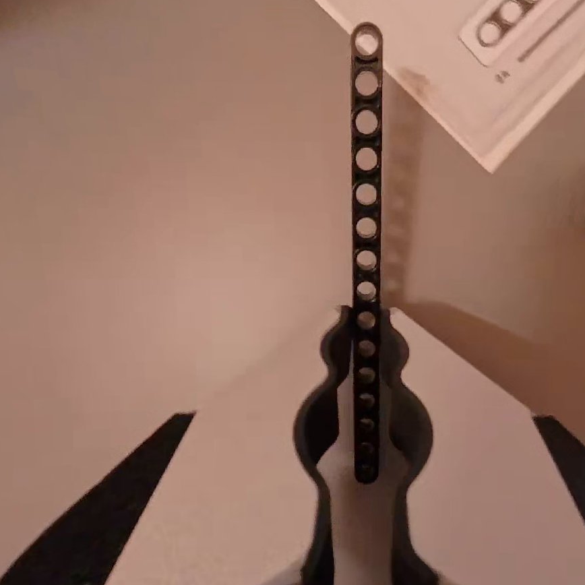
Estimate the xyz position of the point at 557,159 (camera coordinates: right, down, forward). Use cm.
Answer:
(7.7, -3.7, 15.4)

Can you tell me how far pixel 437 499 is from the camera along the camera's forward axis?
0.244 ft

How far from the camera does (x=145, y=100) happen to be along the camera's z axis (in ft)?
0.58

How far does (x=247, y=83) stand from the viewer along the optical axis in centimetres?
17.1

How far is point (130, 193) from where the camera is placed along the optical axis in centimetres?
17.9

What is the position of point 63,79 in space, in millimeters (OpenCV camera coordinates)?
(-65, -60, 182)

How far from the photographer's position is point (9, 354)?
0.614 ft

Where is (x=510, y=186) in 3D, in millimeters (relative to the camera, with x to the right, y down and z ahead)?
(65, -30, 157)

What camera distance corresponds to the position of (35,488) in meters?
0.19

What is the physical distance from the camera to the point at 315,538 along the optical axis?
70mm

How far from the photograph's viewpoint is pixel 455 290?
6.30 inches

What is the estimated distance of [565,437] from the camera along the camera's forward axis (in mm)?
84
